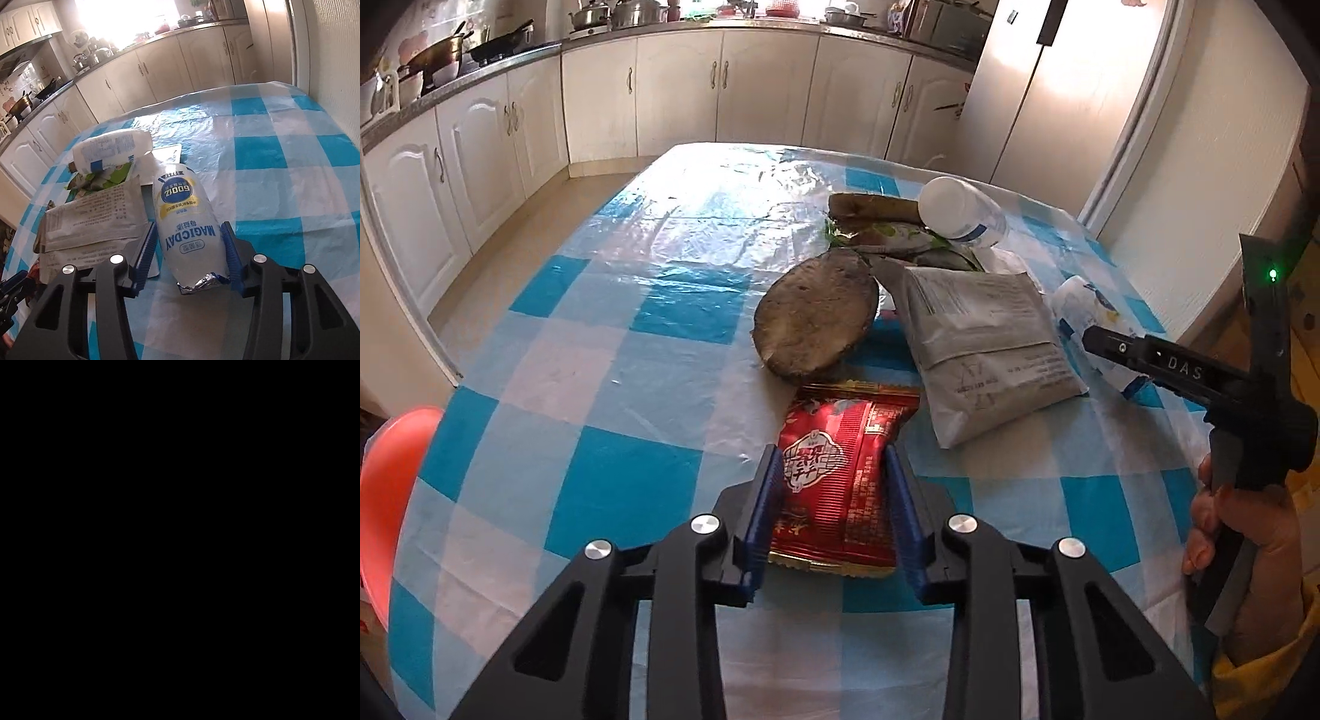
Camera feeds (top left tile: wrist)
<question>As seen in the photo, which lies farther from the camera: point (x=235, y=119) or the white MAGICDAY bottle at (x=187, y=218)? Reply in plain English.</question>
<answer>point (x=235, y=119)</answer>
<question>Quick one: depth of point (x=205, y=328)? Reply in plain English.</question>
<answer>I'd estimate 3 inches.</answer>
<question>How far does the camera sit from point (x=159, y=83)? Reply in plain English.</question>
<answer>About 58 inches.</answer>
